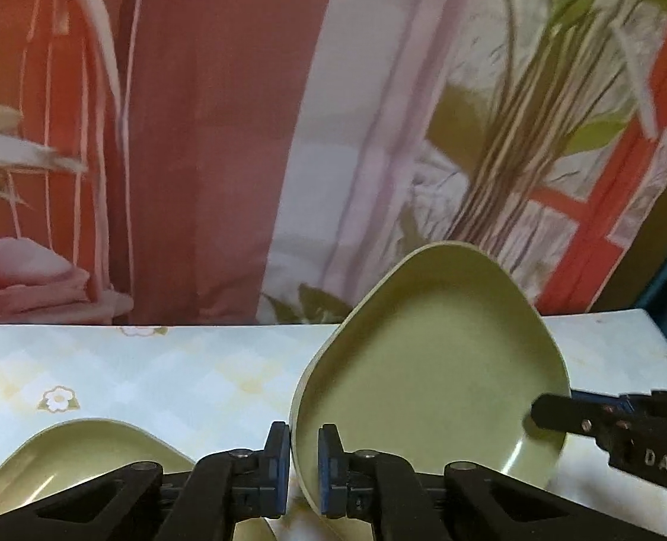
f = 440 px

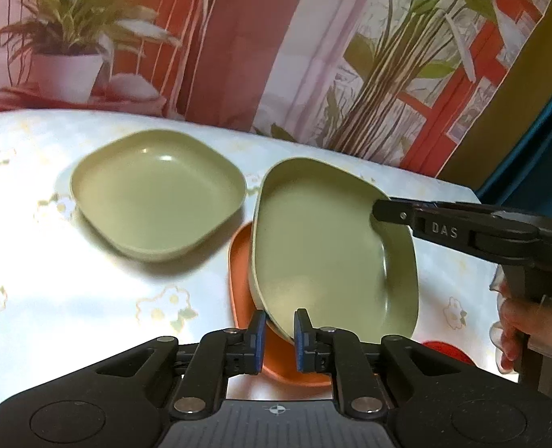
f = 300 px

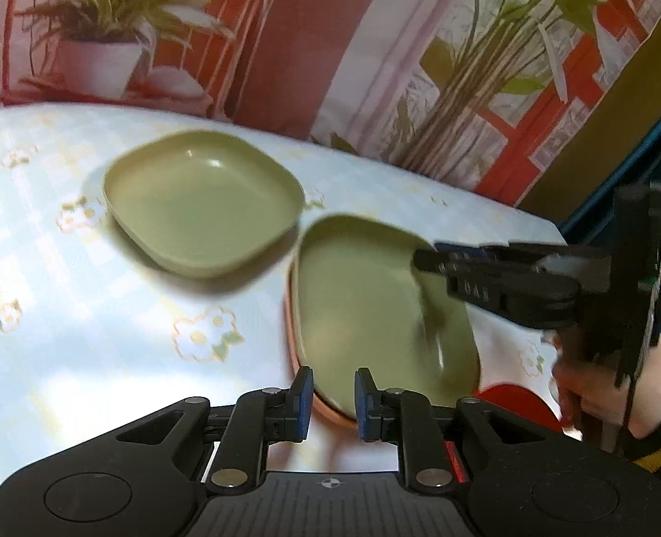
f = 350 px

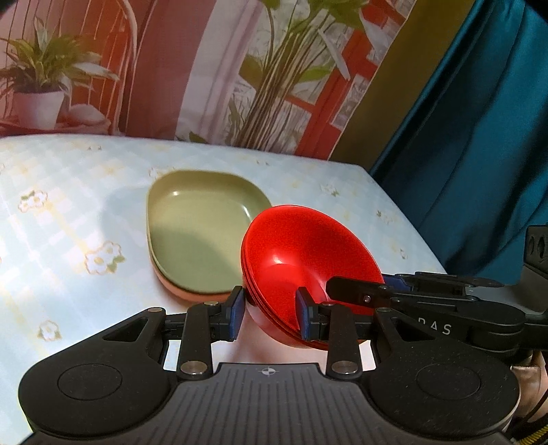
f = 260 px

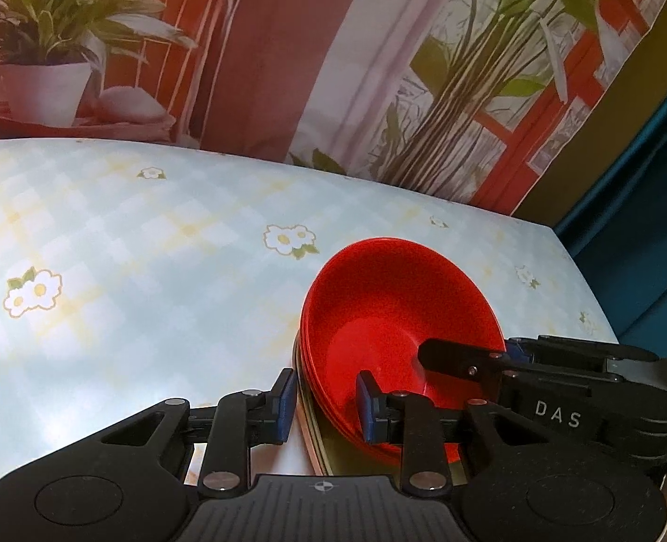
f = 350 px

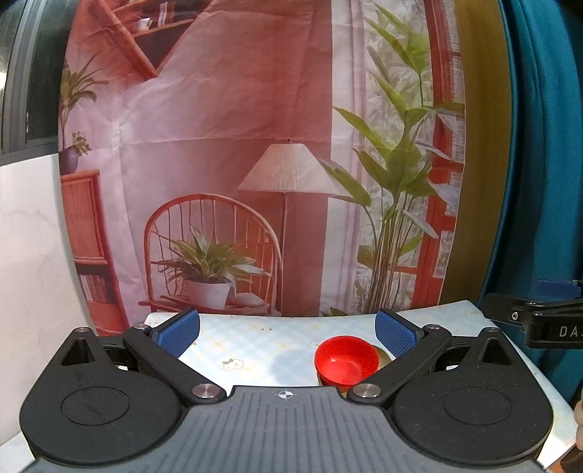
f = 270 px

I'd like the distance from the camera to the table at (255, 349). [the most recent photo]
57.8 cm

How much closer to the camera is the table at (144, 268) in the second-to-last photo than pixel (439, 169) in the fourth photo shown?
27.3 cm

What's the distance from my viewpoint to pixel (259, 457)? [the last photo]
4.0 cm

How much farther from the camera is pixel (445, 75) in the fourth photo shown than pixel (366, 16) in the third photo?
18.1 cm

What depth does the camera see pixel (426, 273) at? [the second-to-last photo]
20.1 cm

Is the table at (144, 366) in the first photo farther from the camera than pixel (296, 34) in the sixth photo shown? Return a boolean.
False

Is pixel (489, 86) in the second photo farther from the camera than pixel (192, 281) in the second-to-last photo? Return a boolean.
True

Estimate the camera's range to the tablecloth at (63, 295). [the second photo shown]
18.1 cm

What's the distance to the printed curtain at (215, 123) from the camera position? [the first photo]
26.9 cm

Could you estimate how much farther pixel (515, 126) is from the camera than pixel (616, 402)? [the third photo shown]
32.1 cm

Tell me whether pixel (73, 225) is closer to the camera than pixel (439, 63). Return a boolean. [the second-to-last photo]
True

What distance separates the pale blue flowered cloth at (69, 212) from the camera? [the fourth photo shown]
23.8 cm

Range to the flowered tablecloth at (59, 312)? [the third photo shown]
17.5 cm

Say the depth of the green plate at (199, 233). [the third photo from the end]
27.1 cm

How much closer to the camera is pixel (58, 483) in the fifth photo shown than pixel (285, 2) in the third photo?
27.9 cm

